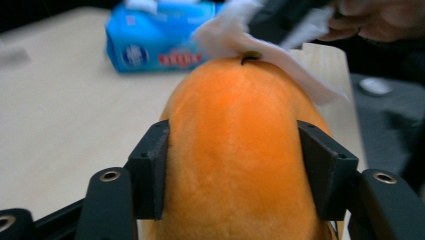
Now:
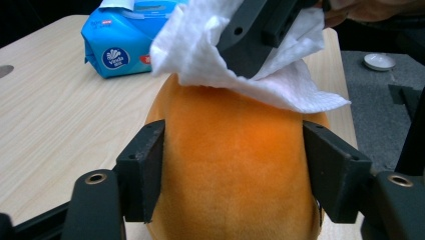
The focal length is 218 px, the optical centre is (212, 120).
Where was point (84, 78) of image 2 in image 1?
[102, 73]
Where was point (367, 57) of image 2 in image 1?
[363, 82]
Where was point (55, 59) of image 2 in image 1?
[71, 51]
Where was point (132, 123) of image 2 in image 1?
[148, 117]
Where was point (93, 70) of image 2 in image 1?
[111, 65]
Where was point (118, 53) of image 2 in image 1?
[138, 49]
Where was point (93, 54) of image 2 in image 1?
[113, 48]
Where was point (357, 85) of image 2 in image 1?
hidden
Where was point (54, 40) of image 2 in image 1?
[70, 33]
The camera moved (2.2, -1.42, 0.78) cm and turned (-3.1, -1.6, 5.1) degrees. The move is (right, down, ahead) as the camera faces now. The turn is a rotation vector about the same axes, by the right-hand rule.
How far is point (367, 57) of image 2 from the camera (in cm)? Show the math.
Same point in image 1: (363, 82)
Lens distortion: small
Without the rotation = (363, 82) rotated by (3.1, 1.6, -5.1) degrees = (370, 55)
Disparity in x = 370 − 367 = 3 px, too small to triangulate
Depth by eye ≈ 139.7 cm
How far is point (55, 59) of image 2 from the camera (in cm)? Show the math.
Same point in image 1: (71, 51)
Lens distortion: small
Without the rotation = (71, 51) rotated by (3.1, 1.6, -5.1) degrees = (71, 52)
Disparity in x = 71 − 55 = 16 px
Pixels from centre = 71 − 212 = -141 px
Depth = (focal length × move right − pixels from centre × move ahead) / disparity = (218 × 2.2 − (-141) × 0.78) / 16 = (479.6 − (-109.98)) / 16 = 589.58 / 16 = 36.8 cm
